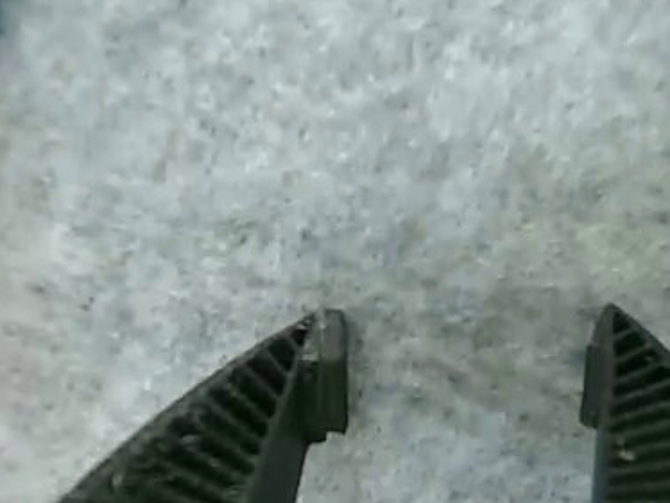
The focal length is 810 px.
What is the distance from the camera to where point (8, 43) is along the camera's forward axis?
0.378 feet

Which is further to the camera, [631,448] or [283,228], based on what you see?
[283,228]

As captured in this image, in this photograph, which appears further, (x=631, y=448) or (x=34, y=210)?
(x=34, y=210)

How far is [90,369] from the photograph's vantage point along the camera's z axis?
12.8 cm

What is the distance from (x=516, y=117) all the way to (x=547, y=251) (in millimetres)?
21

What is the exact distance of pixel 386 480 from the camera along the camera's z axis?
13.3 centimetres

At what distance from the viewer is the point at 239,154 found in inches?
4.67

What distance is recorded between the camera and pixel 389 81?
11.5 cm

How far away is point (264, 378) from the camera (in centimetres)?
11.3

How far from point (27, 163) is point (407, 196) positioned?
5.5 cm

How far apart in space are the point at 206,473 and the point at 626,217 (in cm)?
7.0

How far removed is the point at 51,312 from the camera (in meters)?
0.13

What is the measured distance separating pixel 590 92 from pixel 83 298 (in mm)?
81

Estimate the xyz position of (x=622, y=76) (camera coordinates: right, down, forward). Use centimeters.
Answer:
(4.1, -2.5, 11.4)

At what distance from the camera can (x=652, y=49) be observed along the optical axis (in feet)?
0.37

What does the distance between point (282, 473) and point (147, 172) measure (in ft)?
0.15

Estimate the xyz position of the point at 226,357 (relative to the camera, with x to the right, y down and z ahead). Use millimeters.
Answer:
(-17, 16, 127)

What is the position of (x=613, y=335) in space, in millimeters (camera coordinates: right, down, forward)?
(39, 12, 115)

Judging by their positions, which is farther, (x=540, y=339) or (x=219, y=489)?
(x=540, y=339)

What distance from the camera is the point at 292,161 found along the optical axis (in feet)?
0.39

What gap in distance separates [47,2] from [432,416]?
0.08 m
